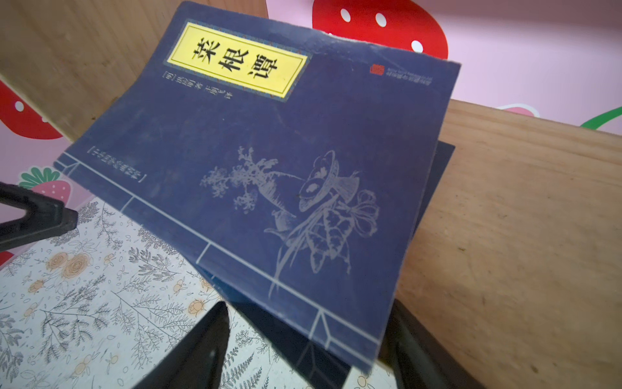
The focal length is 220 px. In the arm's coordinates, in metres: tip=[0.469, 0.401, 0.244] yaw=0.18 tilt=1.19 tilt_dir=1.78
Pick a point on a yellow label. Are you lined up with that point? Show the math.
Yellow label: at (238, 60)
Where the gripper would land if it went straight down: (308, 315)
Gap right in the picture ≈ -0.040 m
Gap up in the picture ≈ 0.117 m
Picture right, in the arm's axes = (cos(yaw), sin(yaw)) = (cos(0.18), sin(0.18)) = (0.984, 0.179)
Picture up, in the arm's axes = (-sin(yaw), cos(yaw)) = (-0.179, 0.984)
Move = gap right × picture right + gap up × picture up = -0.040 × (0.984, 0.179) + 0.117 × (-0.179, 0.984) = (-0.060, 0.108) m
Target = tip + move = (0.469, 0.401) + (-0.060, 0.108) = (0.409, 0.509) m
Length of the move = √((-0.060)² + 0.108²) = 0.124 m
Lined up (within 0.02 m)? 0.124 ≥ 0.02, so no
